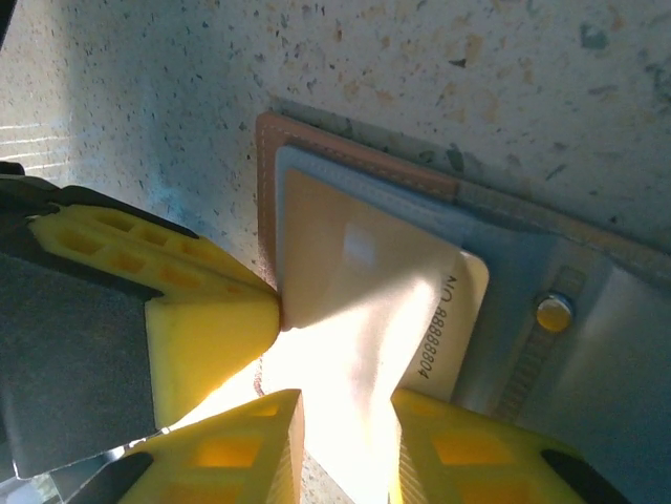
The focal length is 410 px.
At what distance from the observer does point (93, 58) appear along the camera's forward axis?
0.580 ft

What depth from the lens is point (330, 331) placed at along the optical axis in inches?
4.23

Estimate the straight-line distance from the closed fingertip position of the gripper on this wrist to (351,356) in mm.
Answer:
15

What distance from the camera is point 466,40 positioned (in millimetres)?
67

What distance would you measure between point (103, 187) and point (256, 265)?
13.9 cm

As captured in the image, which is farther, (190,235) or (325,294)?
(190,235)

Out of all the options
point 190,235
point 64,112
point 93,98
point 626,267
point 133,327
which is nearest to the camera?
point 626,267

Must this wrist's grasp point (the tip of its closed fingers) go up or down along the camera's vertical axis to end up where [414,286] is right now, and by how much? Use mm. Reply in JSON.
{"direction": "up", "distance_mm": 29}

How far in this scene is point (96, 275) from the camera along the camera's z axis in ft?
0.280

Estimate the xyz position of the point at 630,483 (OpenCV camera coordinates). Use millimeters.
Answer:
(51, 39, 70)

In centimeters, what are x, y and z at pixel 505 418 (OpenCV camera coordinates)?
(3.4, 3.3, 8.3)

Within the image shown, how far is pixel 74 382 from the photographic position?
89 millimetres

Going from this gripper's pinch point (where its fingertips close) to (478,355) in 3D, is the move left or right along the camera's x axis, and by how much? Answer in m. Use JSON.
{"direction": "right", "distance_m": 0.026}

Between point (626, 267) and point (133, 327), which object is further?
point (133, 327)

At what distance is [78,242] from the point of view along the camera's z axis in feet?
0.318

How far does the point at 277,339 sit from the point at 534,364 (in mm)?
78

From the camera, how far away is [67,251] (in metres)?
0.089

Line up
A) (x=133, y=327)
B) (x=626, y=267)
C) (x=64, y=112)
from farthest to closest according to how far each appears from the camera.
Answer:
(x=64, y=112), (x=133, y=327), (x=626, y=267)

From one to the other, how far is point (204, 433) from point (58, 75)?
23.1 centimetres

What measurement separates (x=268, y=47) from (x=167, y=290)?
6.3 cm

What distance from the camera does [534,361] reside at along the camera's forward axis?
2.96 inches

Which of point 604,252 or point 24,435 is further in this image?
point 24,435

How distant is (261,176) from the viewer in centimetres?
11.8

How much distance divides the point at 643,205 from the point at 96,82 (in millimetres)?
209

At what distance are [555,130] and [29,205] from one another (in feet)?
0.380

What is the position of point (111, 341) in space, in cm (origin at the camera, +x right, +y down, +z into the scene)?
(-4.8, 1.8, 8.7)

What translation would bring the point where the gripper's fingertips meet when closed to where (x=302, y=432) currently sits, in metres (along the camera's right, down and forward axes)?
(-0.009, 0.004, -0.004)
